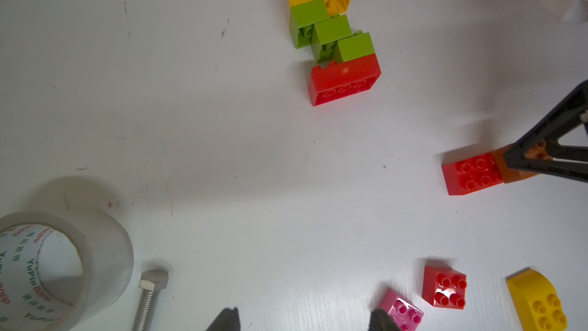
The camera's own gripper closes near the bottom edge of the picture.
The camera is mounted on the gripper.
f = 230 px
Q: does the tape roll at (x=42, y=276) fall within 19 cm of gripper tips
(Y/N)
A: N
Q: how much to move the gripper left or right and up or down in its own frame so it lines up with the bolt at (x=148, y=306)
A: 14.2 cm to the left, then 9.7 cm down
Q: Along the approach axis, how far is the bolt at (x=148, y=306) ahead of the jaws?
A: 8.2 cm
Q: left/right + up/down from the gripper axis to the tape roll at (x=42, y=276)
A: 24.7 cm to the left, then 8.1 cm down
